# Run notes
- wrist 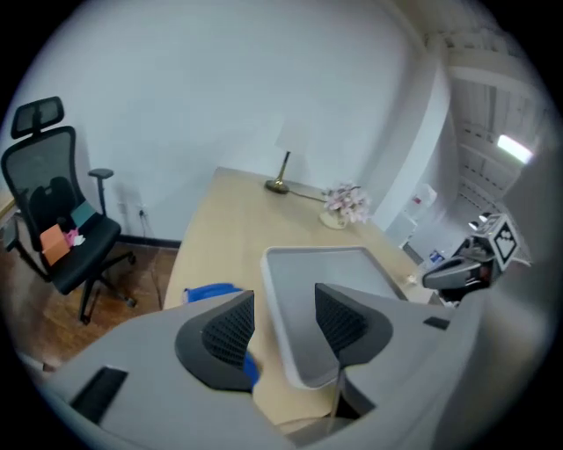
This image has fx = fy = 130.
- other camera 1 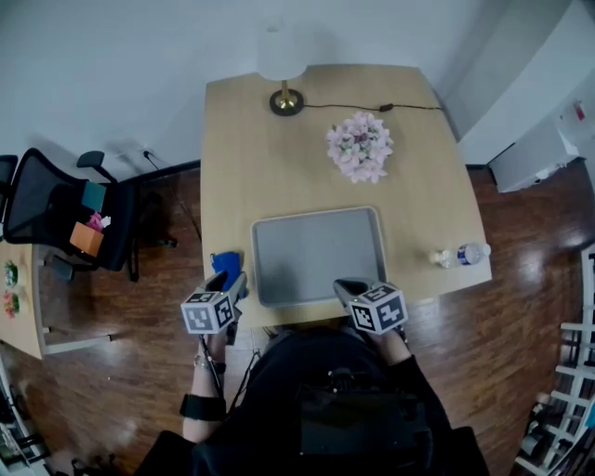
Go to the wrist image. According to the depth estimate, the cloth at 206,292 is 143 millimeters from the camera.
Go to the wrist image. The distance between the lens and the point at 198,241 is 270 millimeters.
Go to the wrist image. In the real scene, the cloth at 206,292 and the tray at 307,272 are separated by 210 millimeters, point to point.
